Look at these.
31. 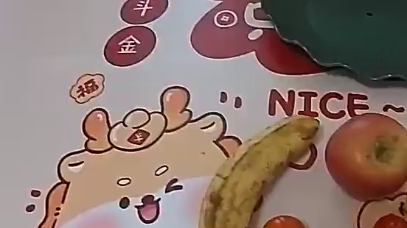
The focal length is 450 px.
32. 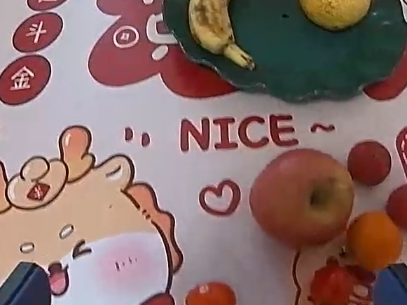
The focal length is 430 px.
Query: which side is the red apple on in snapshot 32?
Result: right
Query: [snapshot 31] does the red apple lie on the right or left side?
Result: right
